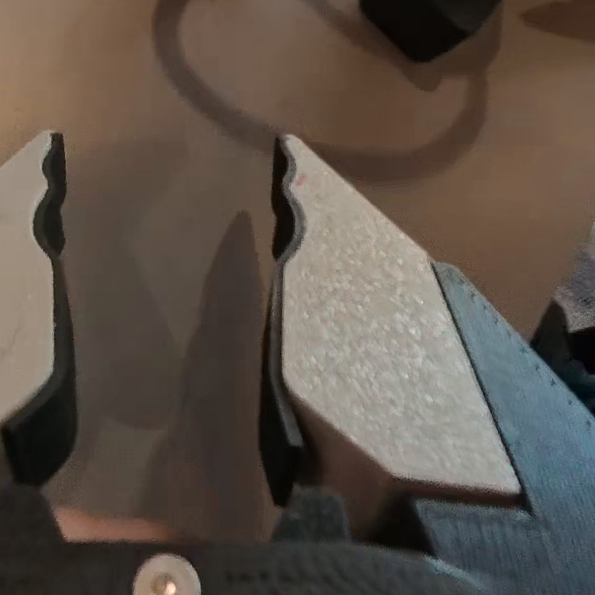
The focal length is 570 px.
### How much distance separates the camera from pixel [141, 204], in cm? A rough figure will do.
16

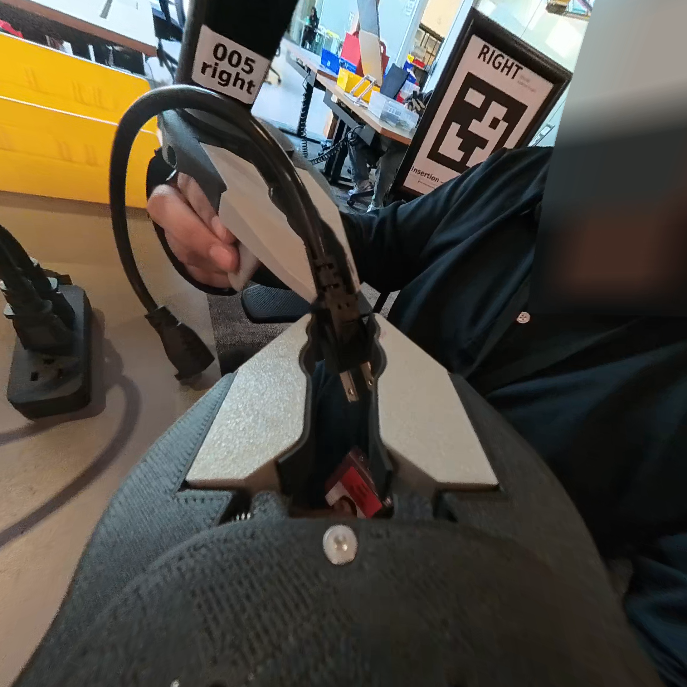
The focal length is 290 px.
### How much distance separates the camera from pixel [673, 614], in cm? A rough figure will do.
19

